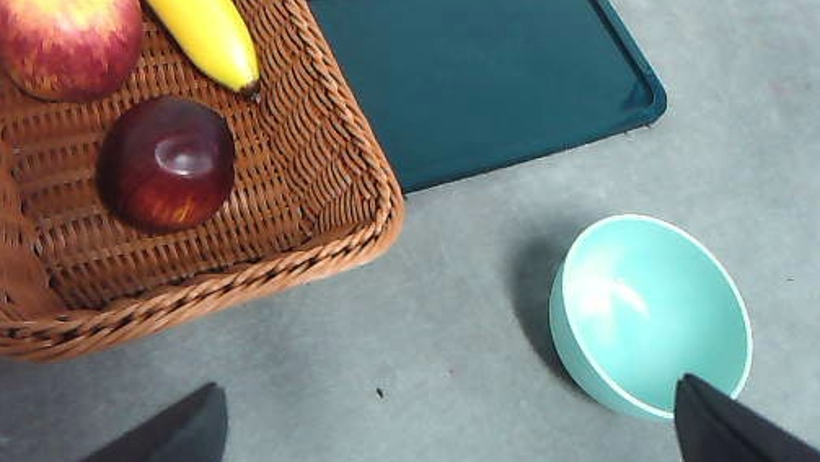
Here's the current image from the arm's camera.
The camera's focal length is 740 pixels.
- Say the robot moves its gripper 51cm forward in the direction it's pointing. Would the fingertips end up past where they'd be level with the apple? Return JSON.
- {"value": true}
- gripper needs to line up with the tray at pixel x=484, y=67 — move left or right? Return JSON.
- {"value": "right"}
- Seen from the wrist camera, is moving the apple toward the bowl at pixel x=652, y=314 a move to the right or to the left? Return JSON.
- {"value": "right"}
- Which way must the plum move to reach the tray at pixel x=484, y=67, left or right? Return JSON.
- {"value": "right"}
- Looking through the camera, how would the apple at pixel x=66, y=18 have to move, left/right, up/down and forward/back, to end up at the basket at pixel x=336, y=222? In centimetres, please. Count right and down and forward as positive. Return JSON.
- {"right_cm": 11.5, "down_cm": 9.3, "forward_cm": 5.0}
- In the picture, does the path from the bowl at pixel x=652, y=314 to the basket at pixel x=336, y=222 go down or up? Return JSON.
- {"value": "up"}
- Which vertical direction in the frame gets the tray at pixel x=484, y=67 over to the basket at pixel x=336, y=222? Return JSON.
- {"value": "down"}
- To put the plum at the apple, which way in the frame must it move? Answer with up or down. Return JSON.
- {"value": "up"}
